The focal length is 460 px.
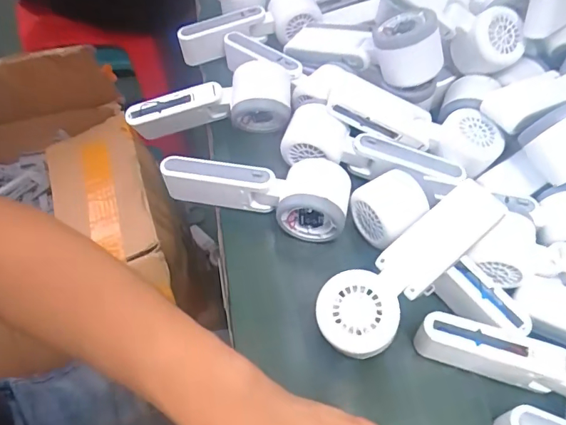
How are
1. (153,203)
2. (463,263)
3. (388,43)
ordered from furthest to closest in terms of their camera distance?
1. (153,203)
2. (388,43)
3. (463,263)

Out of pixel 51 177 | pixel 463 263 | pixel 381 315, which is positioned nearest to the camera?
pixel 381 315

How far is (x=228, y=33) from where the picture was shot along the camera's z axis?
492mm

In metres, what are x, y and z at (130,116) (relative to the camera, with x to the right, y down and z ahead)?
(-0.159, -0.100, 0.475)

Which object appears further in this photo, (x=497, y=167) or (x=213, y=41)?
(x=213, y=41)

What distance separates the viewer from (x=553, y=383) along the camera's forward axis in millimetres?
320

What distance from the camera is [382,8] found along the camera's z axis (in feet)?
1.552

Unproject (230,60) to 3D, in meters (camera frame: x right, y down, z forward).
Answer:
(-0.057, -0.166, 0.501)

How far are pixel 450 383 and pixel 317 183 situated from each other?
0.194 meters

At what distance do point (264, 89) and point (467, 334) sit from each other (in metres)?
0.296

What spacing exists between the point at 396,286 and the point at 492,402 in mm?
112

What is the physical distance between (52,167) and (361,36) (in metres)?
0.623

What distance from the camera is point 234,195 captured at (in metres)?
0.405

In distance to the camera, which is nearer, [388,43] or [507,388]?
[507,388]

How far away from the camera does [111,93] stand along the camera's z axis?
0.736 meters

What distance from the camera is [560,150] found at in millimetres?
370

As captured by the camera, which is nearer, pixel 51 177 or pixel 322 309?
pixel 322 309

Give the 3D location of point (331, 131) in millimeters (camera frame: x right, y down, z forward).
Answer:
(45, -76, 428)

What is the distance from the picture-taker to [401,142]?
0.422 m

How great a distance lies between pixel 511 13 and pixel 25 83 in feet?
2.229

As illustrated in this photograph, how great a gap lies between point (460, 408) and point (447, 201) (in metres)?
0.155

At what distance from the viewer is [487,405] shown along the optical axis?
0.337 m

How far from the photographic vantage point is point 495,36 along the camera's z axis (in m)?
0.429
